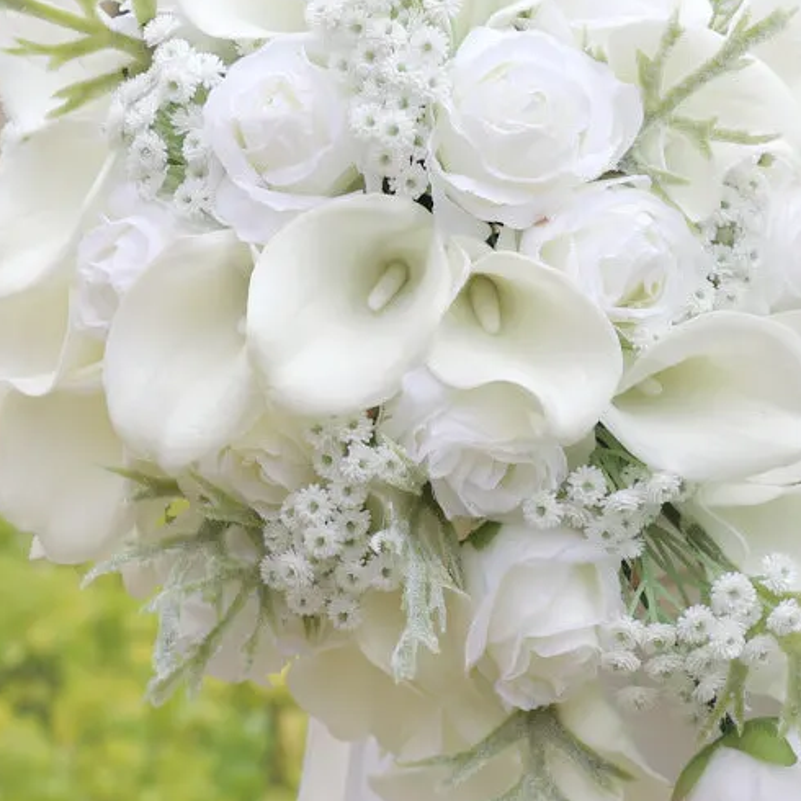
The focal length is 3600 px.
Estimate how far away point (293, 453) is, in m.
0.969
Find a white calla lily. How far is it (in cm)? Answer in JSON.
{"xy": [724, 401], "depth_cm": 98.1}
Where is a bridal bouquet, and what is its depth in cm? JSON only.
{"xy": [460, 309], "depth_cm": 97.1}
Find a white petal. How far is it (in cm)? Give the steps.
Pixel: (183, 352)
Endpoints: (164, 468), (203, 236)
Span in the image = sqrt((203 - 164)^2 + (468 - 236)^2) = 235 px
Real span ≈ 6.3 cm
Depth = focal length * real span / span in the image = 3600 * 6.3 / 235 = 96.5 cm
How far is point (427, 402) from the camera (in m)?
0.952
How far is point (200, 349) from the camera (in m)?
0.973
